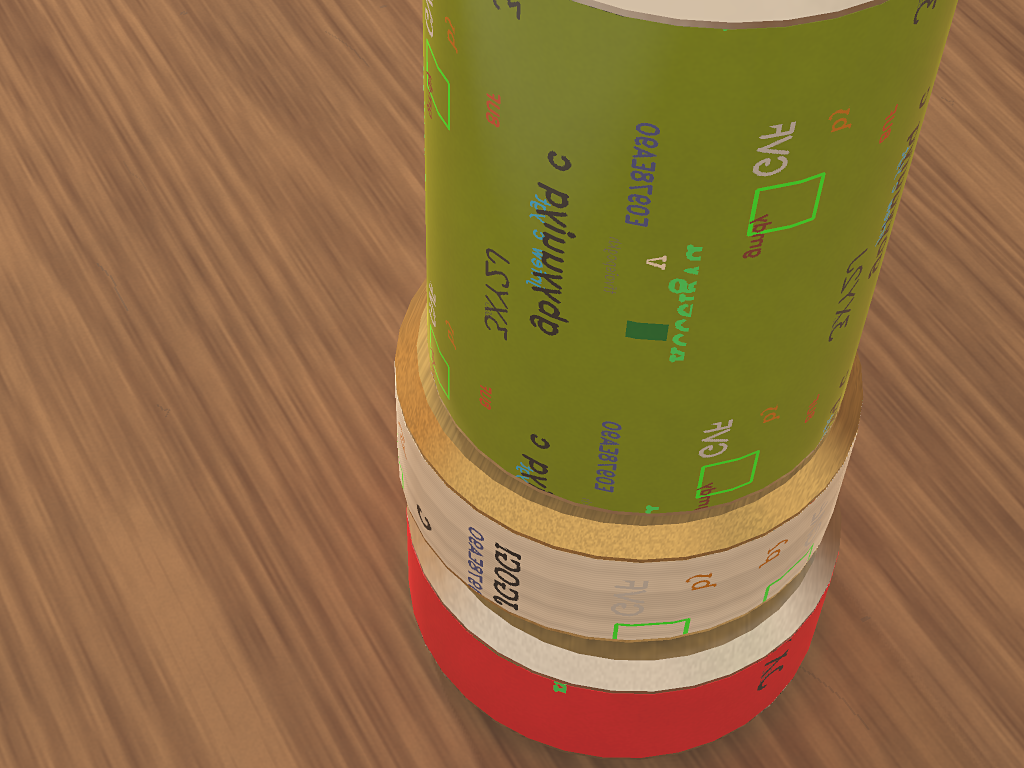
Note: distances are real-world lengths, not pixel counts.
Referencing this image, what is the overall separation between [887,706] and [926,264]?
124mm

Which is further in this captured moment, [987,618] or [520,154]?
[987,618]

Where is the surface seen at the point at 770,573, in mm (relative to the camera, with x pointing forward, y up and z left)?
(302, -34, -46)

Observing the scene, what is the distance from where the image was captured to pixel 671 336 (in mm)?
244

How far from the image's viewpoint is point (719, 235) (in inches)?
8.99

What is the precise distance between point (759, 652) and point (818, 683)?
3.8 centimetres

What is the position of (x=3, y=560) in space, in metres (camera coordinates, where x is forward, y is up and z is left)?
(0.358, -0.037, 0.107)

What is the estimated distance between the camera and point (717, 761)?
1.094ft

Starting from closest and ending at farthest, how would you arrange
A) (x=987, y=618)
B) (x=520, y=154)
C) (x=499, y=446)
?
(x=520, y=154) < (x=499, y=446) < (x=987, y=618)

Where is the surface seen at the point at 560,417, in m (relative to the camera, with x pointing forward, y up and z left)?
(0.264, -0.005, -0.008)

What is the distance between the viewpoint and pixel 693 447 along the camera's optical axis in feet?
0.871

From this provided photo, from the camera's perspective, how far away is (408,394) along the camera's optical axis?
0.992 feet

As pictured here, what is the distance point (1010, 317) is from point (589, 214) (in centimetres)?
21.1

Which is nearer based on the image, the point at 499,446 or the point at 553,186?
the point at 553,186

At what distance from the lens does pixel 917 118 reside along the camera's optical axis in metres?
0.236

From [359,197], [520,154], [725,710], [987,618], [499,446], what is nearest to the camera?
[520,154]

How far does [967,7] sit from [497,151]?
11.53 inches

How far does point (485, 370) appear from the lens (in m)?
0.269

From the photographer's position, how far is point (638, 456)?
26.7cm

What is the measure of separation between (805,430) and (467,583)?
0.071 meters

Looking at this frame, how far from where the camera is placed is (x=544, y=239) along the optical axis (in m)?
0.237

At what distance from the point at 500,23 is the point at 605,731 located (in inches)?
6.05

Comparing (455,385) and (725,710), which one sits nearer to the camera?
(455,385)
